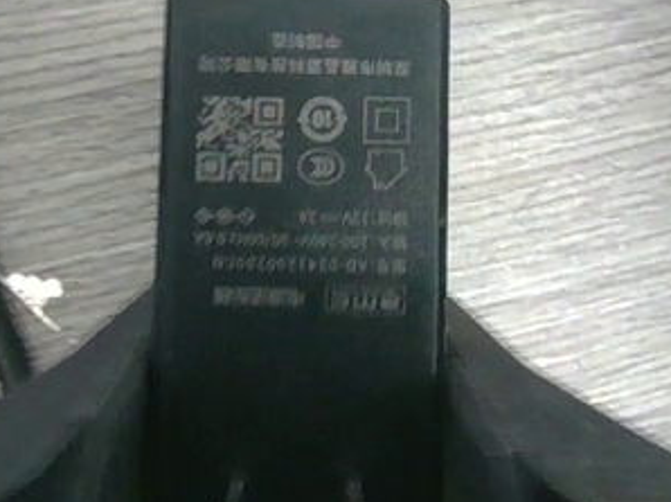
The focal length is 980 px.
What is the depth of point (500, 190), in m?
0.22
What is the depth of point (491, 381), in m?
0.10
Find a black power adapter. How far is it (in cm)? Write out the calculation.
Position in the image: (289, 453)
Opposite edges: (156, 283), (442, 286)
Size in pixels = sqrt((442 - 156)^2 + (286 - 283)^2) = 286 px
Real size: about 3.3 cm
Depth = focal length * real size / size in pixels = 980 * 3.3 / 286 = 11.3 cm
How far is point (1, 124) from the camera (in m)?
0.20
